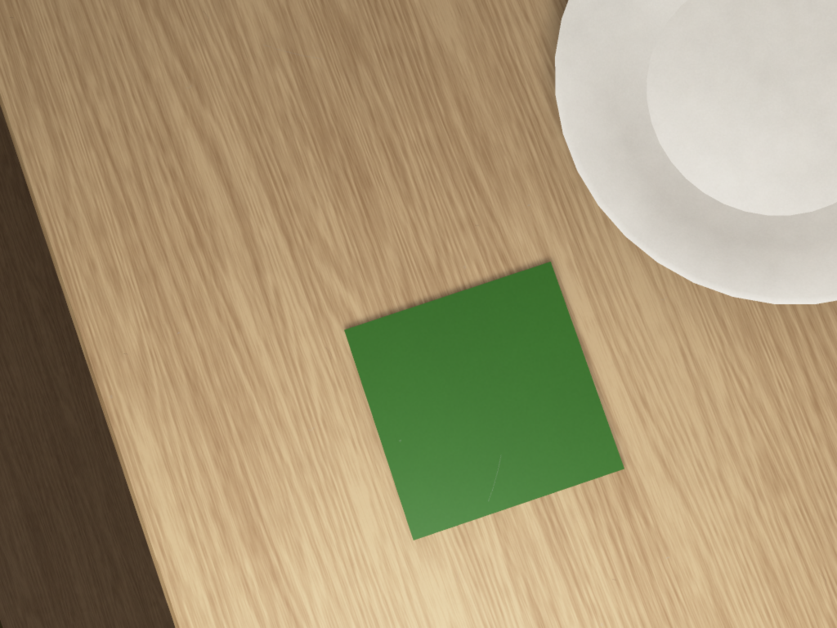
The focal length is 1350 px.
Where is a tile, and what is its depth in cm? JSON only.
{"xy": [483, 401], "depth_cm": 57.6}
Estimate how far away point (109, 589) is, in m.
1.206
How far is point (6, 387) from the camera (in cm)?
123.5
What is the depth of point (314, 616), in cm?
56.5
